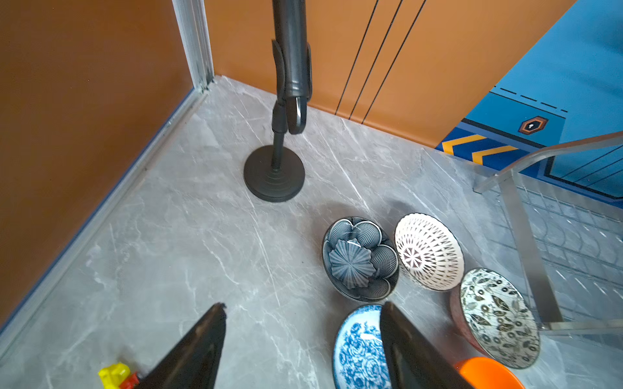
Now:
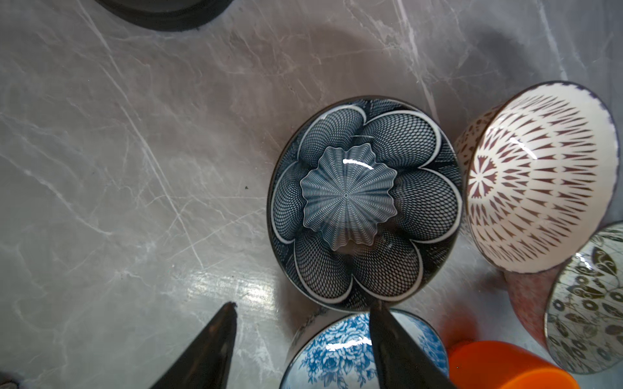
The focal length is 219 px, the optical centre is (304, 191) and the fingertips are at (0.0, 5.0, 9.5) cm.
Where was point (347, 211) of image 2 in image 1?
[351, 272]
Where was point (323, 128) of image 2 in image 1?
[336, 229]
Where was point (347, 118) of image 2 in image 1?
[345, 225]
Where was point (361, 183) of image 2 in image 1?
[356, 258]
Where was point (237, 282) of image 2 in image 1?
[297, 318]
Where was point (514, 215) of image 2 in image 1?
[435, 274]
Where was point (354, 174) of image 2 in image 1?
[352, 254]
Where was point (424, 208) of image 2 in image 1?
[385, 262]
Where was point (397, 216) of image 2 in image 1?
[375, 271]
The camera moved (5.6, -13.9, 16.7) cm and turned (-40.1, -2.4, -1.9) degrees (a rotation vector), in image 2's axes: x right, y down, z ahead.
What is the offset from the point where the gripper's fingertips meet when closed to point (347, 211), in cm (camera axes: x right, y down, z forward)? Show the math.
In image 1: (351, 272)
Lens distortion: small, but non-square pixels can throw off triangulation
Depth by eye ~ 16.2 cm
Right of the camera = (x - centre x) * depth / focal length = (347 - 304) * 16.2 / 219 = 3.2 cm
Down from the camera = (y - centre y) * depth / focal length = (211 - 191) * 16.2 / 219 = 1.5 cm
Offset = (right, down, depth) - fingertips = (3.2, 1.5, 16.2) - (0.0, 5.0, 9.5) = (3.2, -3.5, 6.7) cm
Is that point where the fingertips would close? no
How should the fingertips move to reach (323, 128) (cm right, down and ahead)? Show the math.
In image 1: (336, 229)
Lens distortion: small, but non-square pixels can throw off triangulation
Depth by eye ~ 12.0 cm
Right of the camera ~ 1.1 cm
Down from the camera ~ -3.2 cm
Offset = (right, down, depth) - fingertips = (1.1, -3.2, 12.0) - (0.0, 5.0, 9.5) = (1.1, -8.2, 2.5) cm
Is that point where the fingertips would close? no
